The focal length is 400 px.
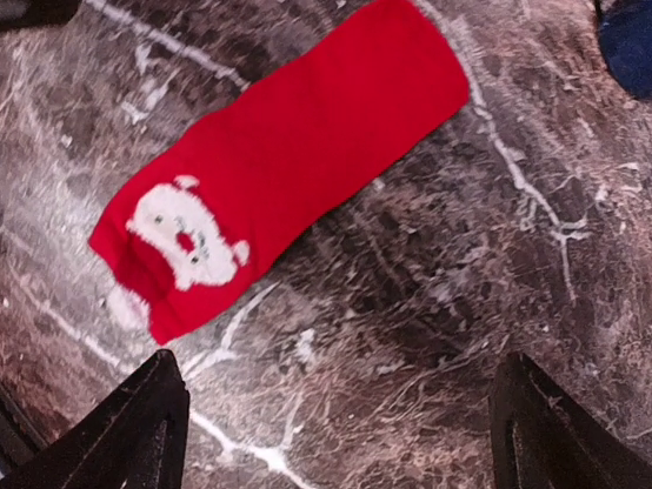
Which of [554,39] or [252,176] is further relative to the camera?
[554,39]

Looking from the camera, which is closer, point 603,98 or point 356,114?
point 356,114

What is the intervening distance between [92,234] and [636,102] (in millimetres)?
382

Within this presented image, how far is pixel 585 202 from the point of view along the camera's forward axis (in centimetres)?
22.7

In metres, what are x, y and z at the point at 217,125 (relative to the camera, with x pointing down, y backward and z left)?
(-0.061, -0.197, 0.056)

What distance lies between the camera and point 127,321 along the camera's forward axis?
0.598 feet

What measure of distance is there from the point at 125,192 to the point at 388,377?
0.568 ft

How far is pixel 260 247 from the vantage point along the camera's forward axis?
0.19 metres

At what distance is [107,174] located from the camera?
19.9 centimetres

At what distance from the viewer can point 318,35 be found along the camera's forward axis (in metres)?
0.21

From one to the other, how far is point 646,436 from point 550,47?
1.035ft

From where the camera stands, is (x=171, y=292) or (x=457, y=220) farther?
(x=457, y=220)

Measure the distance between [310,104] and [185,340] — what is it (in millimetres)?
142

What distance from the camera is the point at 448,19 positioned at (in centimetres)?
22.0

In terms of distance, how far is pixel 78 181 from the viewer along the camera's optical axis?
0.647 feet

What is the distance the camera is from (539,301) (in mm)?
222

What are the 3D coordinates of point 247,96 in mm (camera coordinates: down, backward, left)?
(-78, -200, 41)

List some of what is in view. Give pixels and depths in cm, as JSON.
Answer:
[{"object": "socks", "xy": [300, 178], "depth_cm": 20.0}]
